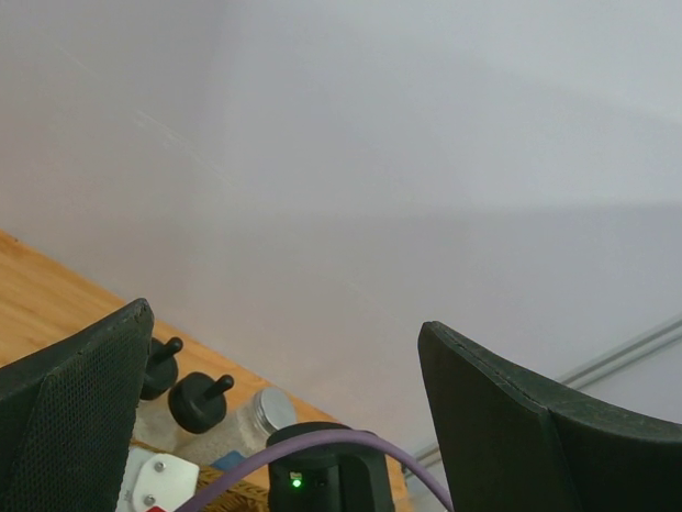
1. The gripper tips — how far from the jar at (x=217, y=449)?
About 42.1 cm.
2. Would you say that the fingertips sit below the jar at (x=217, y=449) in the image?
No.
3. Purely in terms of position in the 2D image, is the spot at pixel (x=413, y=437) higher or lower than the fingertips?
Lower.
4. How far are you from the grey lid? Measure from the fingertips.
About 38.7 cm.
